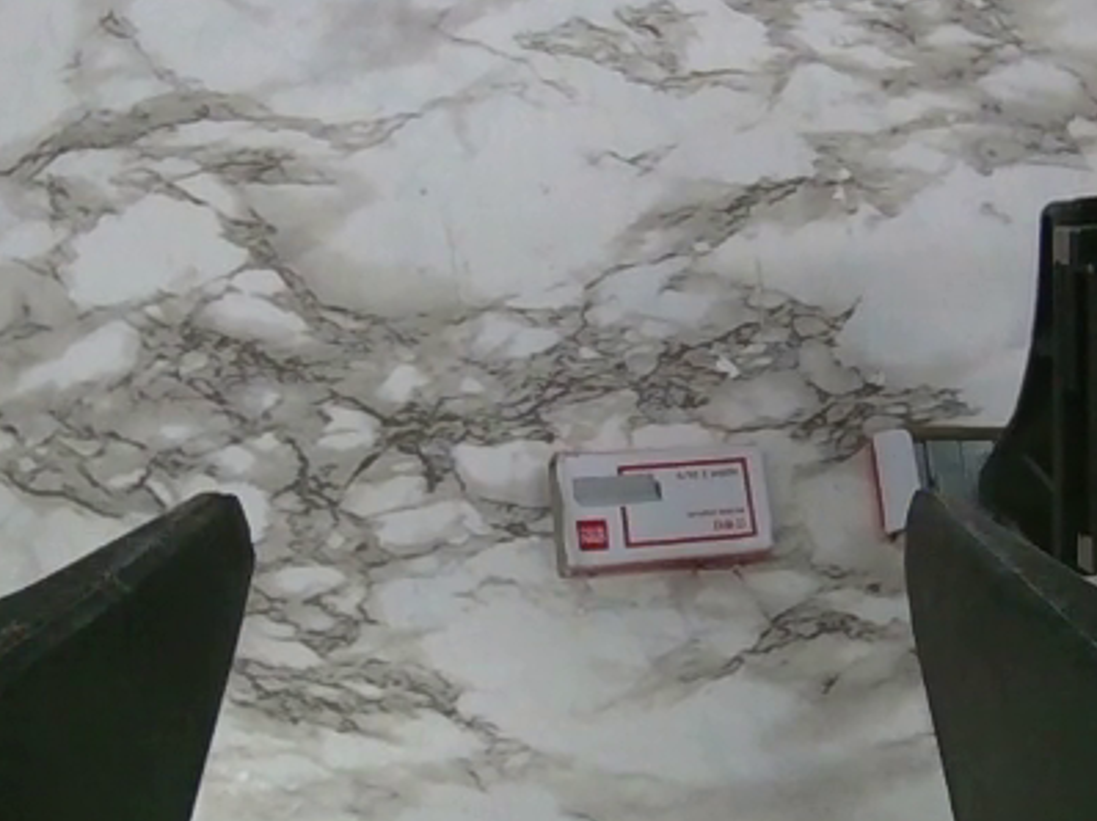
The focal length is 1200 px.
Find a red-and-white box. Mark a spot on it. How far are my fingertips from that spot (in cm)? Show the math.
Where the fingertips would meet: at (572, 521), depth ~ 14.9 cm
Red-and-white box: at (665, 505), depth ~ 38.3 cm
Ahead = object depth - fingertip depth = 38.3 - 14.9 = 23.4 cm
Right of the fingertips ~ 1.8 cm
Down from the fingertips ~ 2.5 cm
Total distance = sqrt(ahead**2 + right**2 + down**2) = sqrt(23.4**2 + 1.8**2 + 2.5**2) = 23.6 cm
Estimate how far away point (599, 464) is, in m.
0.384
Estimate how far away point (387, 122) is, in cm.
43.6
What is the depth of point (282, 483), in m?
0.384
